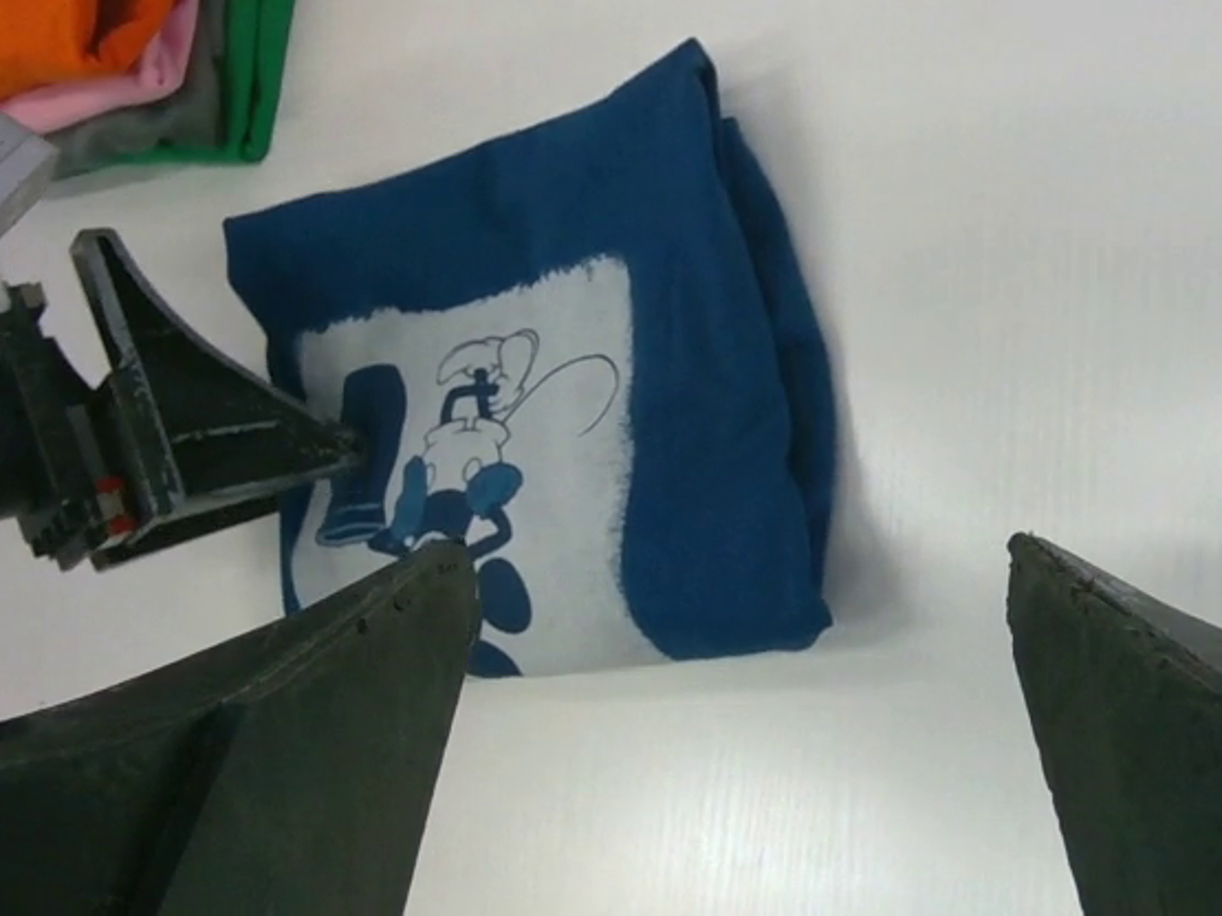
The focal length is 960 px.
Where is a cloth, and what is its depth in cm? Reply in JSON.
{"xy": [527, 304], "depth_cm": 35.9}
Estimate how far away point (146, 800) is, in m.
0.067
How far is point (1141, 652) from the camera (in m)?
0.098
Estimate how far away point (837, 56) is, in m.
0.336
